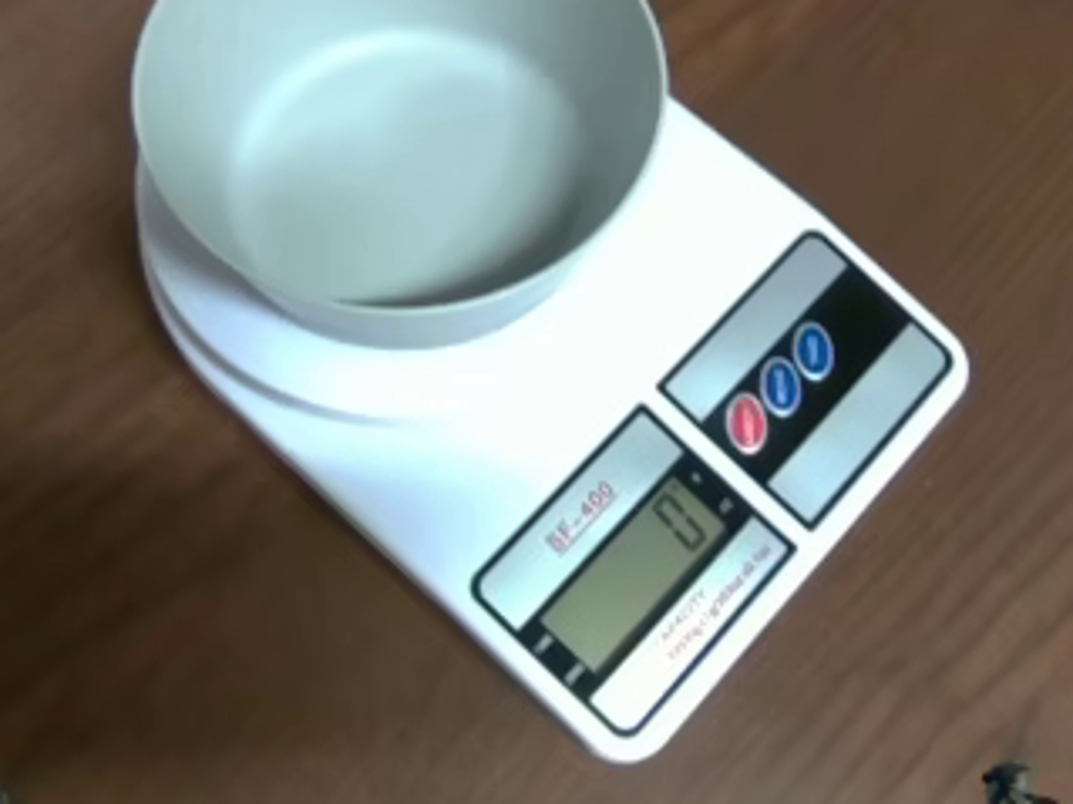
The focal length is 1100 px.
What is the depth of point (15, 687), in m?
0.281
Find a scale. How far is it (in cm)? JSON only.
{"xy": [610, 469], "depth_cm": 28.3}
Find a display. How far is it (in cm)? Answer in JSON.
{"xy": [671, 536], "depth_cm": 28.0}
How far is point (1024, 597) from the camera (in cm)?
29.6
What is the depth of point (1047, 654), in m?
0.291
